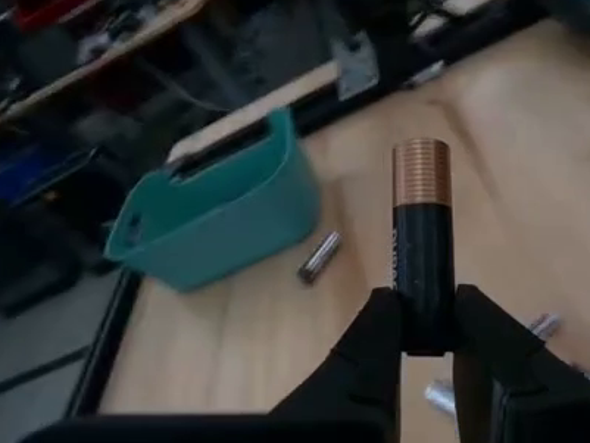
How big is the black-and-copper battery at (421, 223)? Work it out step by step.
Physical size ≈ 4.9 cm
Edge pixels: (420, 139), (425, 355)
Size in the image = sqrt((425 - 420)^2 + (355 - 139)^2) = 216 px
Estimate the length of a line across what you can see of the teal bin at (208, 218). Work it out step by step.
Physical size ≈ 19.3 cm
Edge pixels: (116, 260), (309, 165)
Size in the image = sqrt((309 - 116)^2 + (260 - 165)^2) = 215 px
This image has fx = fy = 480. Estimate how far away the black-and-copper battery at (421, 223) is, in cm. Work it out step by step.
Distance from the camera = focal length * physical size / size in the image = 480 * 4.9 / 216 = 10.9 cm
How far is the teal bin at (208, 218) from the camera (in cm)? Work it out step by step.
Distance from the camera = focal length * physical size / size in the image = 480 * 19.3 / 215 = 43.1 cm
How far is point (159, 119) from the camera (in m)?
3.406
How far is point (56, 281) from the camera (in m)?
2.466
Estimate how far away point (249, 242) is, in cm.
43.8
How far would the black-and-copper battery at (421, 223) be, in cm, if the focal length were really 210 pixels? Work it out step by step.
Distance from the camera = focal length * physical size / size in the image = 210 * 4.9 / 216 = 4.8 cm
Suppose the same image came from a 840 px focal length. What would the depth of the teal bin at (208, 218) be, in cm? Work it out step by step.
Distance from the camera = focal length * physical size / size in the image = 840 * 19.3 / 215 = 75.4 cm
